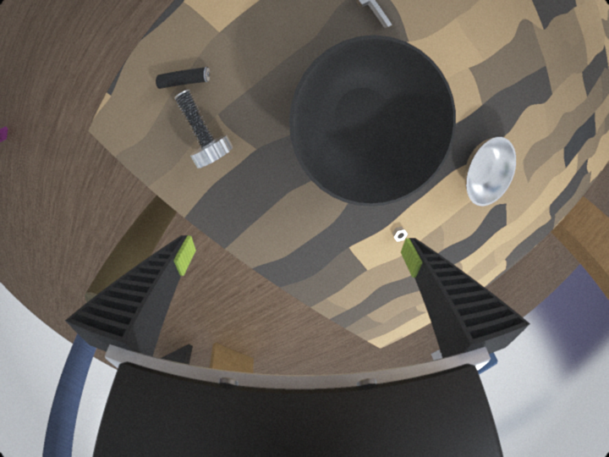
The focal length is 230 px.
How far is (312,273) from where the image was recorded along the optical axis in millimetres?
323

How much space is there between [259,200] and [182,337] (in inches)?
78.16

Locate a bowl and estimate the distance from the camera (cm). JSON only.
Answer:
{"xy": [372, 120], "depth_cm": 20.3}

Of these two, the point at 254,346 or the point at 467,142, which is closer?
the point at 467,142

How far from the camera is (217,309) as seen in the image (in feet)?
4.722

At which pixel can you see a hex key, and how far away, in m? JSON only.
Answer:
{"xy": [375, 10], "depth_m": 0.136}

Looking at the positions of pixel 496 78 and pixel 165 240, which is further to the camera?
pixel 165 240

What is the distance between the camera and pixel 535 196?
0.276 metres

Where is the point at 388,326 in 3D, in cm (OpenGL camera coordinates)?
(17.6, -20.5, -44.1)

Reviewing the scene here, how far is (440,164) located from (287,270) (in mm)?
228

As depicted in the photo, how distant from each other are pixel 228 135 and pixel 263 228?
0.375ft

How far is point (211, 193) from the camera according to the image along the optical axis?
0.239m

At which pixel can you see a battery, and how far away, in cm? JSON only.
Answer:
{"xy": [183, 77], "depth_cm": 15.5}

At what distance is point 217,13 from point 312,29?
0.086 meters

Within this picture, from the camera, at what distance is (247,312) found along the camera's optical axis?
4.839 ft

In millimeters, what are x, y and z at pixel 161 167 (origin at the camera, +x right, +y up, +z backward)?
(-153, 65, -215)

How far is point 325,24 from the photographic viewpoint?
15.0 centimetres

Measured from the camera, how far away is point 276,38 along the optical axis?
0.156 metres

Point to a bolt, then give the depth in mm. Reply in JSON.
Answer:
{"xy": [202, 133], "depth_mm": 179}

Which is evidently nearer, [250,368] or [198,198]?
[198,198]

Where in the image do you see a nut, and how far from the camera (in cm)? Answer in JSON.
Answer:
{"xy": [401, 234], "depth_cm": 29.2}

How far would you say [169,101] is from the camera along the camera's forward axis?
17.6 centimetres
